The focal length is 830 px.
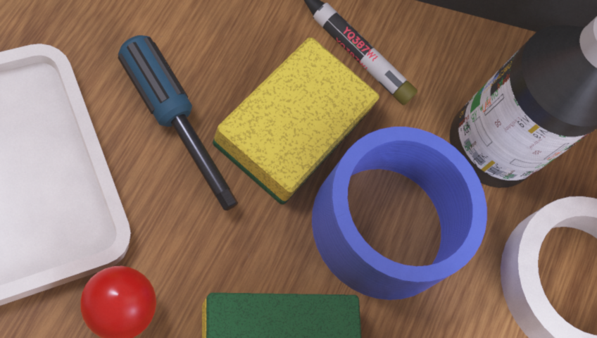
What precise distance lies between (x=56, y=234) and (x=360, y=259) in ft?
0.561

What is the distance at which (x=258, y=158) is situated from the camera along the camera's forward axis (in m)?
0.486

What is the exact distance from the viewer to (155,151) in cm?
50.1

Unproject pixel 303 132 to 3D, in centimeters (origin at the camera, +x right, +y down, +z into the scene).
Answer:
(0.3, -2.2, 49.9)

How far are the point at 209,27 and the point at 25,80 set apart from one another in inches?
4.76

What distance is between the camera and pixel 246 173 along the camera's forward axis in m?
0.507

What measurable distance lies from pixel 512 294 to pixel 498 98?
0.122 metres

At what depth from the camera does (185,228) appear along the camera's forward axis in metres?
0.488

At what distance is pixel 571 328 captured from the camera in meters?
0.496

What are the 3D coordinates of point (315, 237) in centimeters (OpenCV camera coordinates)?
(1.0, 4.2, 50.1)

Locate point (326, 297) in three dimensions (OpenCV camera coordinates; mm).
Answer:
(16, 72, 466)

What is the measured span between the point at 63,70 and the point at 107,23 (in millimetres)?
50

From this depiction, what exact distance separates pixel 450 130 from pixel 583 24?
129 mm

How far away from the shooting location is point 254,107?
0.497 metres

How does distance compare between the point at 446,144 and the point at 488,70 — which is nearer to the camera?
the point at 446,144

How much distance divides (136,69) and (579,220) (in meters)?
0.295

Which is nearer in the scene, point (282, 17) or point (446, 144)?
point (446, 144)

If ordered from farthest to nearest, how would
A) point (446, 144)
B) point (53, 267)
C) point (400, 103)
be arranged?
point (400, 103), point (446, 144), point (53, 267)

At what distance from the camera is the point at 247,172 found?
0.504m

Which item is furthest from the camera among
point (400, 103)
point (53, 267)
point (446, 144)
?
point (400, 103)

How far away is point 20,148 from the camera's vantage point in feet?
1.573

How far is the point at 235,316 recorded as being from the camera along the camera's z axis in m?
0.451

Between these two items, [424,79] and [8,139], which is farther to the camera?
[424,79]
